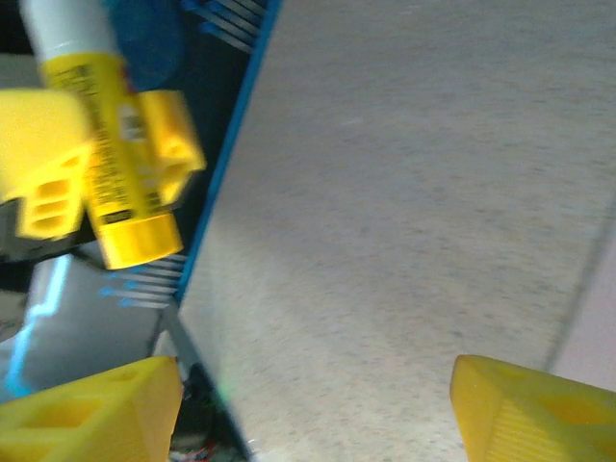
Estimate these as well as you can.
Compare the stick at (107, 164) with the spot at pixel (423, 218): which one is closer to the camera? the stick at (107, 164)
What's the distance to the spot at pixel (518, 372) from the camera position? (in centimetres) 7.8 cm
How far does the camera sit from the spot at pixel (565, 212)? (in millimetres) 236 mm
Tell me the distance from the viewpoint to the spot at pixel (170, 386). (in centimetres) 8.9 cm
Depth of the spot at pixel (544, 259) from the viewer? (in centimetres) 24.0 cm
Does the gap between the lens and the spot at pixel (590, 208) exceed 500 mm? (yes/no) no
